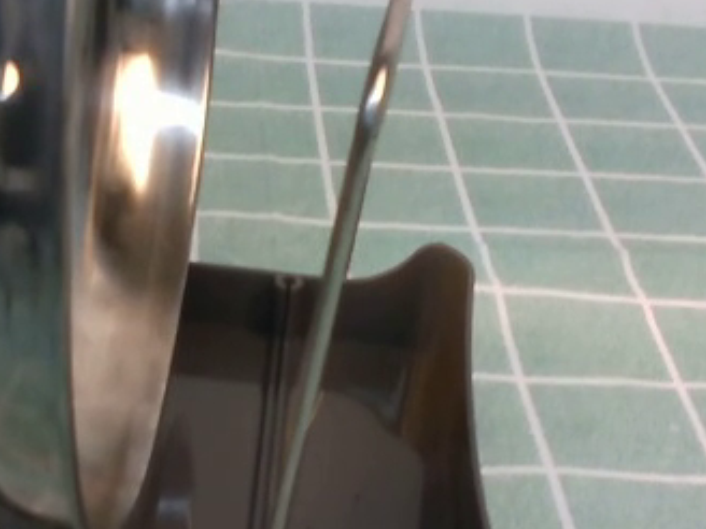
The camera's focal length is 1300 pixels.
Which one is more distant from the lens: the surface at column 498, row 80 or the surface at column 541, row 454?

surface at column 498, row 80

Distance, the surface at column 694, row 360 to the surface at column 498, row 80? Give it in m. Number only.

0.173

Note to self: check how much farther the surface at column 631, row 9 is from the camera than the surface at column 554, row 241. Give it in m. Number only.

0.146

